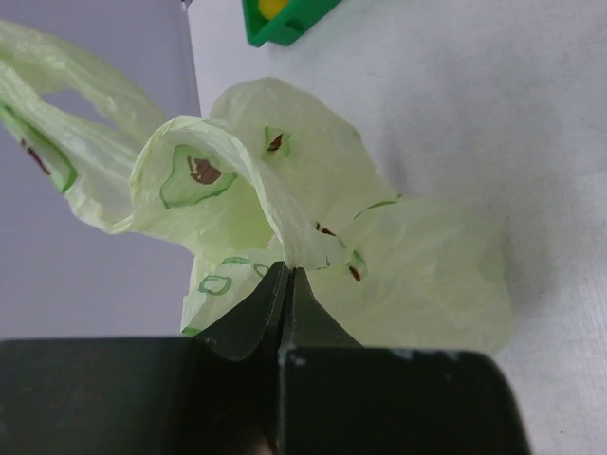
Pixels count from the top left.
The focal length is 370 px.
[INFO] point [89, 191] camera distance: 18 cm
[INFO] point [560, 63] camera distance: 31 cm
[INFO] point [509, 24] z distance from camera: 33 cm
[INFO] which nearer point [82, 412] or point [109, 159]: Point [82, 412]
